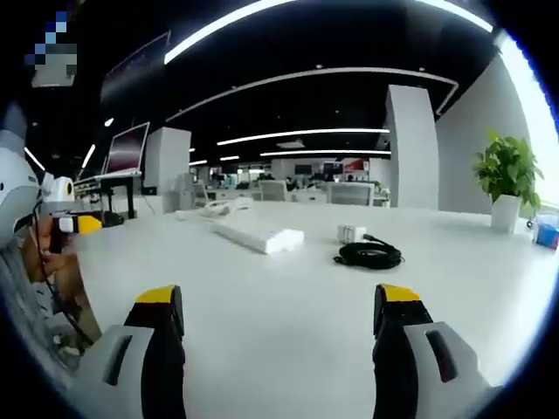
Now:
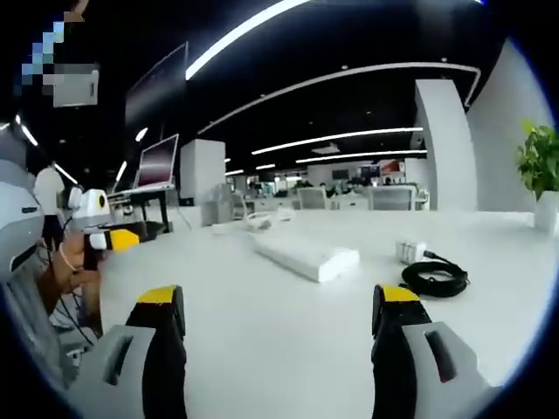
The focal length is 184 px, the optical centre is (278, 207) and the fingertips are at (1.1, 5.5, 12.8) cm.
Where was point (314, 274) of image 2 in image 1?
[262, 247]
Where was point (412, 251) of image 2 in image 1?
[352, 234]
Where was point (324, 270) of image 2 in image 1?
[271, 243]
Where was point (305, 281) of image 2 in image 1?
[255, 253]
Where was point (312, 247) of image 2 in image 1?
[262, 227]
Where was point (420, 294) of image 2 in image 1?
[354, 265]
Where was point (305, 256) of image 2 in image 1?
[256, 233]
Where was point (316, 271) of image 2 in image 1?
[264, 244]
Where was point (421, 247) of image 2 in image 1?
[360, 230]
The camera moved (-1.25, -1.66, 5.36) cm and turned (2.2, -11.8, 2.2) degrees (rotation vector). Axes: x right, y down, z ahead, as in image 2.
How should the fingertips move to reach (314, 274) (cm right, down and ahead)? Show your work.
Same point in image 1: (262, 247)
Lens distortion: too large to triangulate
Depth by eye ≈ 24.5 cm
Right of the camera ≈ 5.0 cm
Down from the camera ≈ 9.5 cm
From the fingertips = (right, down, depth) − fingertips = (5.0, 9.5, 24.5) − (1.1, 5.5, 12.8) = (3.9, 4.0, 11.7) cm
Between the fingers? no
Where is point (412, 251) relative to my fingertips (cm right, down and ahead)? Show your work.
Same point in image 1: (352, 234)
Lens distortion: too large to triangulate
Depth by eye ≈ 22.5 cm
Right of the camera ≈ 20.9 cm
Down from the camera ≈ 6.9 cm
From the fingertips = (right, down, depth) − fingertips = (20.9, 6.9, 22.5) − (1.1, 5.5, 12.8) = (19.8, 1.4, 9.7) cm
Between the fingers? no
